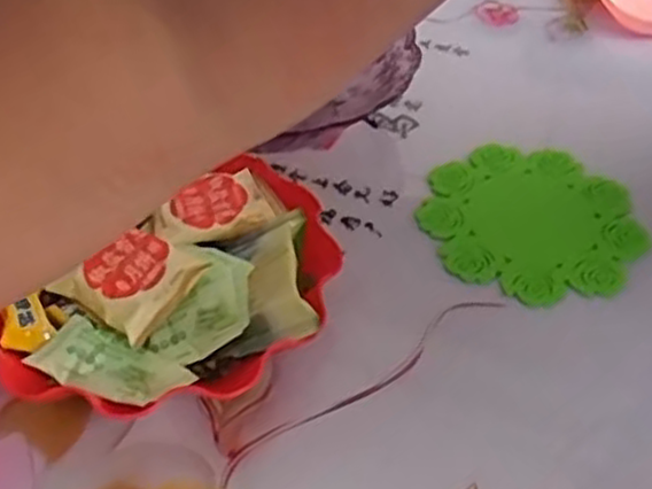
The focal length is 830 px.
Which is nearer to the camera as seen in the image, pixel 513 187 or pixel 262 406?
pixel 262 406

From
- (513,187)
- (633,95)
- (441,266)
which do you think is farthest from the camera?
(633,95)

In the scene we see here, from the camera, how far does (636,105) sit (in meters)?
1.037

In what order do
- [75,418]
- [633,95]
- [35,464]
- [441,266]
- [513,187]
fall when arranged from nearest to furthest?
[35,464]
[75,418]
[441,266]
[513,187]
[633,95]

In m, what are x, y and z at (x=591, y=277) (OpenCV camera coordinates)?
(0.193, 0.024, 0.599)

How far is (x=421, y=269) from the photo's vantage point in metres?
0.605

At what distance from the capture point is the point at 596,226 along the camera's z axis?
0.637 m

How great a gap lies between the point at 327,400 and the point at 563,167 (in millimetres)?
300

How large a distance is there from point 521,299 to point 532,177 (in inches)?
5.25

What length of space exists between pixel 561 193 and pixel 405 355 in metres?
0.215

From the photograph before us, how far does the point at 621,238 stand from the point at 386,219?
0.180 metres

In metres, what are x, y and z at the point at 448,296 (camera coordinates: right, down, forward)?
(0.086, 0.037, 0.583)

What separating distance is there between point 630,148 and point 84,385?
2.640 ft

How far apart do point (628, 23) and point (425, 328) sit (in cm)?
50.5

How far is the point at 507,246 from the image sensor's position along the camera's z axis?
62.0 cm

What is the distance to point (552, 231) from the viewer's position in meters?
0.632

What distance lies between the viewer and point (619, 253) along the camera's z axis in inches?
24.38

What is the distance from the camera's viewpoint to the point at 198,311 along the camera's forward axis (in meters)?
0.513

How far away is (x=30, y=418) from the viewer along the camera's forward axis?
52.8 cm

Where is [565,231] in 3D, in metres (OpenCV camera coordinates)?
(0.183, -0.010, 0.632)

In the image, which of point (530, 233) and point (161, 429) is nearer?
point (161, 429)

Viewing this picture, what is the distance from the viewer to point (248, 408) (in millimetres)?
515

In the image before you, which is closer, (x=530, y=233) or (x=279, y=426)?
(x=279, y=426)
